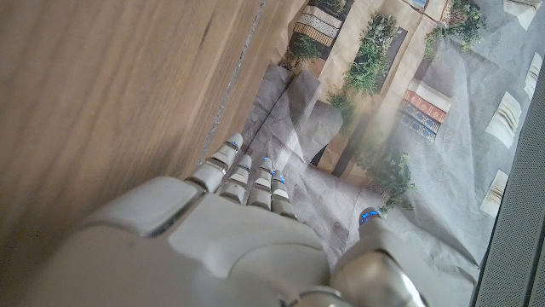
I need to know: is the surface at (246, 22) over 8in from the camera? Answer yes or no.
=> yes
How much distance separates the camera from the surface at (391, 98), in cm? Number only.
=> 56.4
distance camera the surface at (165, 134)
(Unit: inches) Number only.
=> 6.4
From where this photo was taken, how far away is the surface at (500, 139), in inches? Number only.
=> 22.8
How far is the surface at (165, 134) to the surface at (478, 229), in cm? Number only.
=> 85.2
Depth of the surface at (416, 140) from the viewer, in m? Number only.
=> 0.566
